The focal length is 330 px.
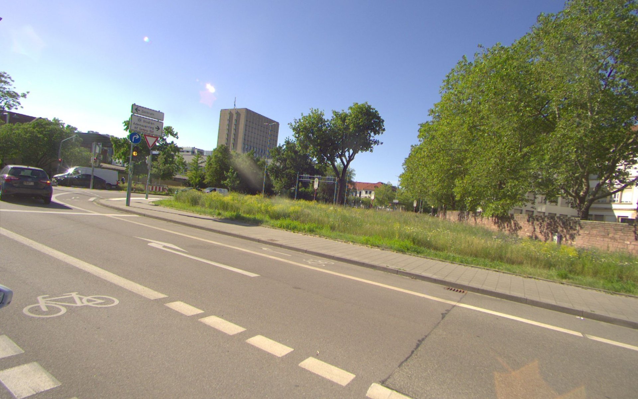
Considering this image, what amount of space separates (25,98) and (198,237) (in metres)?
77.4

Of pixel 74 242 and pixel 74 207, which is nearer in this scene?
pixel 74 242

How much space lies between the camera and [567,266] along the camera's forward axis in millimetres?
10886

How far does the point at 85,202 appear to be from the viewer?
18352 millimetres

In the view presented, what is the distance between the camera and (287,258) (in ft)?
29.9

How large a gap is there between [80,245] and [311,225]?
8.65 meters

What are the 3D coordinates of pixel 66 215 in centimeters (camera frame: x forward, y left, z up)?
(1199, 928, -26)

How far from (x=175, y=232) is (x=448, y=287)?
891 centimetres

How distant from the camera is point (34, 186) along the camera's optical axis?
13847mm

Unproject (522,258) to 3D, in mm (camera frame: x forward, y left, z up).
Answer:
(11632, -7163, -1708)

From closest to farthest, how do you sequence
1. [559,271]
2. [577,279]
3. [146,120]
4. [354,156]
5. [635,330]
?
[635,330] < [577,279] < [559,271] < [146,120] < [354,156]

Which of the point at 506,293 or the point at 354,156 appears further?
the point at 354,156

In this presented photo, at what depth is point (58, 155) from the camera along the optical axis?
43.6m

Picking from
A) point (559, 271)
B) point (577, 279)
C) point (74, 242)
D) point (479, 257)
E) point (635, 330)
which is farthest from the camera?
point (479, 257)

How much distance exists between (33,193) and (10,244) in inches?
376

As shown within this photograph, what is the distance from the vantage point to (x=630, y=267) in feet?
34.3

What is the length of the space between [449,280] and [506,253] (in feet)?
16.6

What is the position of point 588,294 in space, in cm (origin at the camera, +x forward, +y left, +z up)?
(846, -692, -214)

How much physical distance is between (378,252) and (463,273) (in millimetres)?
2965

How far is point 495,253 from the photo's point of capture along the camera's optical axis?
474 inches

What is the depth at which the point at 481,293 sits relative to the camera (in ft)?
25.7

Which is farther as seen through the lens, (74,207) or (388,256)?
(74,207)

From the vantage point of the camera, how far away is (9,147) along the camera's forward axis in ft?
139
